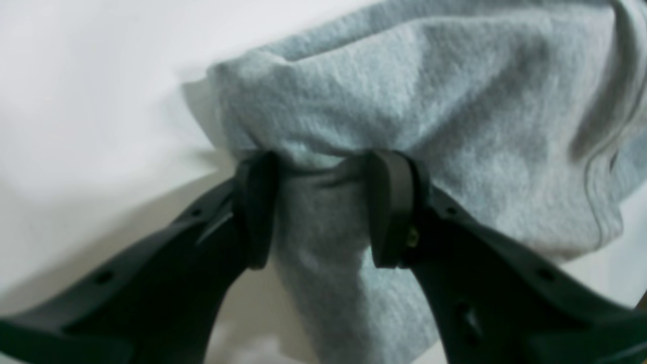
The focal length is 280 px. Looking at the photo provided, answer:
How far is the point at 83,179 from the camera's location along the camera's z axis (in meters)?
0.105

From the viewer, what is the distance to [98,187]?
0.106 meters

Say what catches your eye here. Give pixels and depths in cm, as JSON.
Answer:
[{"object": "white tabletop", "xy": [91, 91], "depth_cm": 10.5}, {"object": "T-shirt", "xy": [429, 101], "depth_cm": 12.4}]

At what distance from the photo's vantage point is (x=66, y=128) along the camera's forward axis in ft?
0.340

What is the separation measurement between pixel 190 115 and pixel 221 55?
2.8 centimetres

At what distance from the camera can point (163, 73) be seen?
110 millimetres

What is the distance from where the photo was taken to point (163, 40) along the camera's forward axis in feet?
0.359

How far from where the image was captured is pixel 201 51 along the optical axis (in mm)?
113

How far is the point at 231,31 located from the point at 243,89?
0.034m

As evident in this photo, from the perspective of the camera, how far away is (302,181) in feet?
0.364

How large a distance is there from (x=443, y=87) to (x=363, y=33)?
0.043 meters

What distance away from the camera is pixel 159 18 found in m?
0.109

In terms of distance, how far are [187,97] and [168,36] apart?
25 millimetres

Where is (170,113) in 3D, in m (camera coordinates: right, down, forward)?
(-0.064, -0.029, 0.111)

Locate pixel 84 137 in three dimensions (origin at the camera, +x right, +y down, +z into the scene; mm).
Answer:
(-94, -18, 105)
